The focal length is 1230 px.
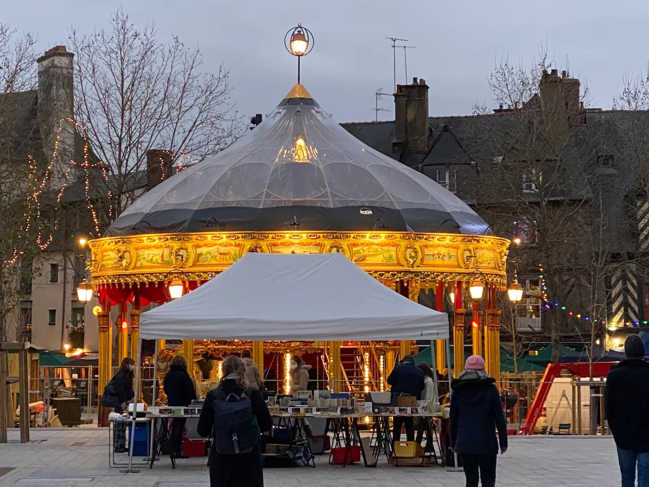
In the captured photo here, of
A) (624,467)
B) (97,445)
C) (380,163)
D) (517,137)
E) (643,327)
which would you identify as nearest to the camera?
(624,467)

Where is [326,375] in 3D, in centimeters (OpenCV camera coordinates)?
(4, 257, 2402)

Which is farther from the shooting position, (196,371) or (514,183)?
(514,183)

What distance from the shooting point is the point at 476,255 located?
2233 centimetres

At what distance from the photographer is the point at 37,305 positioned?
58.6 metres

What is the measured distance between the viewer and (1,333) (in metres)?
32.6

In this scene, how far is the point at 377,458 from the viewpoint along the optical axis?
1688 cm

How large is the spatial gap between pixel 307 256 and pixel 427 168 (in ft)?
105

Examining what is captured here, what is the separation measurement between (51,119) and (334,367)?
21462 mm

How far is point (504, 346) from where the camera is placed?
4725 centimetres

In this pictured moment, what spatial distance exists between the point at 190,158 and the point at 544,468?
68.0ft

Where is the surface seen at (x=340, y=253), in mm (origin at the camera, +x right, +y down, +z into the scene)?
(248, 147, 19125)

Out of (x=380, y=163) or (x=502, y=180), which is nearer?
(x=380, y=163)

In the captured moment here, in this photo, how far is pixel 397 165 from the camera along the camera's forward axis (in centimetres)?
2427

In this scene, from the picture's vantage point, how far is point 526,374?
32.8 metres

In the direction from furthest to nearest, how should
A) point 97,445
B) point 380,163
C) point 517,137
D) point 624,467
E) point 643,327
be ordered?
point 643,327, point 517,137, point 380,163, point 97,445, point 624,467

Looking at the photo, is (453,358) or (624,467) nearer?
(624,467)

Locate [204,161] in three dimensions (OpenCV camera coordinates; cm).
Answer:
(-239, -162, 2445)

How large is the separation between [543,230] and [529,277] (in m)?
10.0

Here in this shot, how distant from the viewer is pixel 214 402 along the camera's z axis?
34.1 feet

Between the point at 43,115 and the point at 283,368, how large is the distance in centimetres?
1500

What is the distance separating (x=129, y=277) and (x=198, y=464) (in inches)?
250

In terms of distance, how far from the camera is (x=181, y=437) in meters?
17.1
